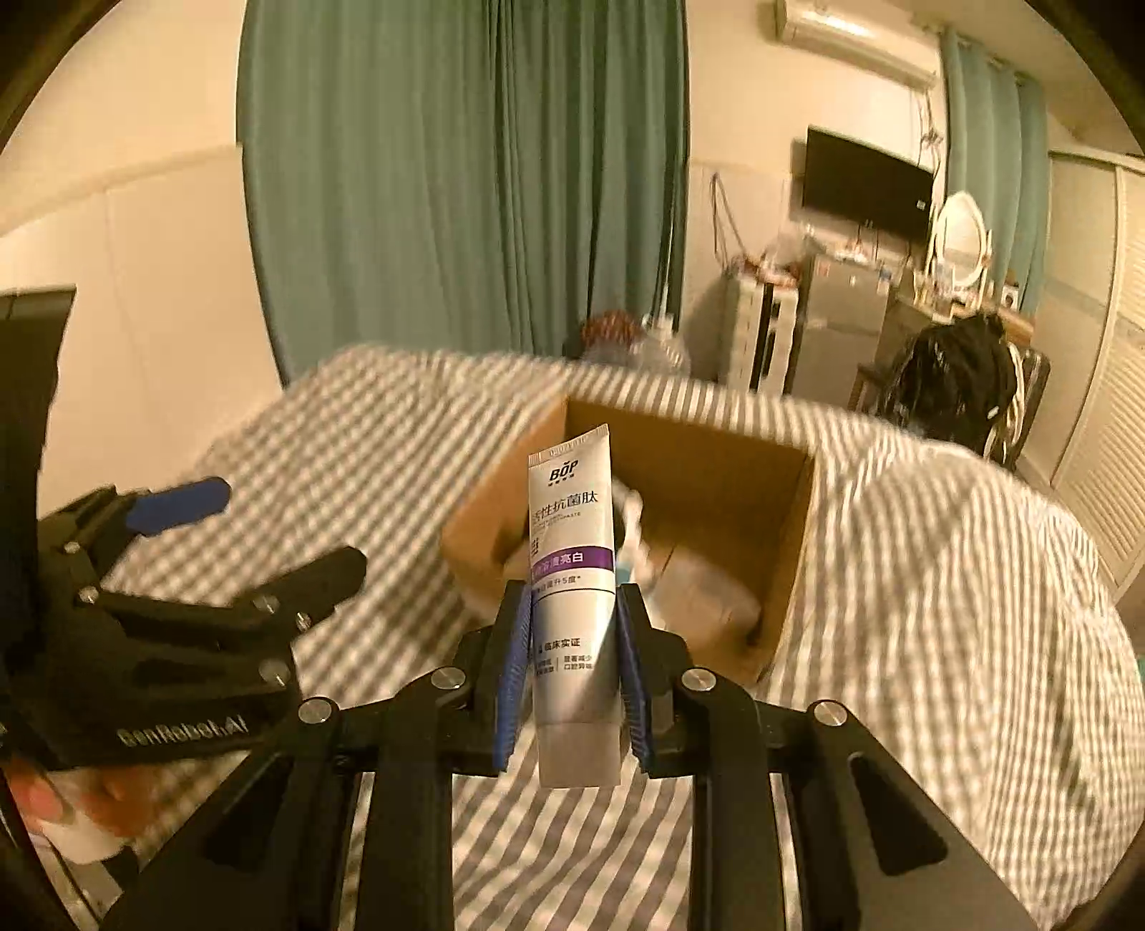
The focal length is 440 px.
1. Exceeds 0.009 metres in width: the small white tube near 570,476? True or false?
True.
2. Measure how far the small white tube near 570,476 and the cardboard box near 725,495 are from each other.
Roughly 0.278 metres.
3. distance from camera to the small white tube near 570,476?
Roughly 0.133 metres from the viewpoint.
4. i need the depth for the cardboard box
About 0.374 metres from the camera.
